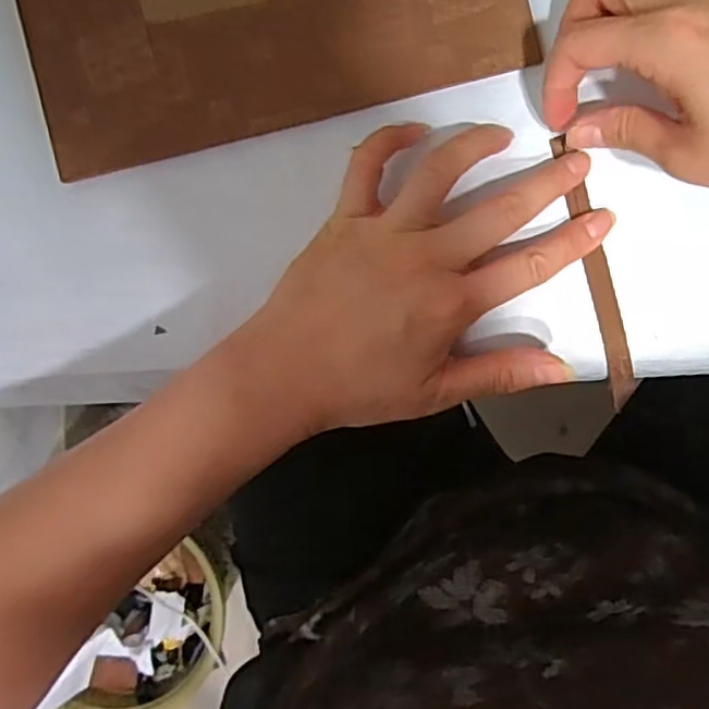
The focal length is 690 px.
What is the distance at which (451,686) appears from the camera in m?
0.268

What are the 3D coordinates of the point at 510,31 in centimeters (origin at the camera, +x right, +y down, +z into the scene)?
(7.2, -15.1, 29.8)

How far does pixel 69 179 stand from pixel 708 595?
35.5 cm

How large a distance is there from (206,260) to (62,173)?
0.254ft

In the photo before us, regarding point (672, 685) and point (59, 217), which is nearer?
point (672, 685)

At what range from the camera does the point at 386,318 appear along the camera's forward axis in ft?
0.966

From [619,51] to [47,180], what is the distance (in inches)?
10.52

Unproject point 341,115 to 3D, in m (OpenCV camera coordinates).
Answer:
(-0.005, -0.114, 0.321)

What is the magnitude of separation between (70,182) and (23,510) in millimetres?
150

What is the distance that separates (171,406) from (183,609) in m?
0.629

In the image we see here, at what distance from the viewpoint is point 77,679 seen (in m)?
0.891

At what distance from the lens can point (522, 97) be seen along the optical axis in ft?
1.018

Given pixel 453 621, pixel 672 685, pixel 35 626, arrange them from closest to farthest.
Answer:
pixel 672 685 → pixel 35 626 → pixel 453 621

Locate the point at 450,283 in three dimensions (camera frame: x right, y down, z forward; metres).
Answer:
(0.042, -0.031, 0.291)

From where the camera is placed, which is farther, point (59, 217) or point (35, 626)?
point (59, 217)

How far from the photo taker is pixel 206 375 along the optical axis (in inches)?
11.49

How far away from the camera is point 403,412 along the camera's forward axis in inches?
12.10

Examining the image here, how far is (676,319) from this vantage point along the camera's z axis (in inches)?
12.31

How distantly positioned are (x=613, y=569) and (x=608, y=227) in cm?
17.1

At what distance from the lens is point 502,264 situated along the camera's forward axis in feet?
0.973

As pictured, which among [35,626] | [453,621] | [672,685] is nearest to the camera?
[672,685]

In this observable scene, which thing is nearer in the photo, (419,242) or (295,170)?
(419,242)

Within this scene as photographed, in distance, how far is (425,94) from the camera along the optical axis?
0.313 meters
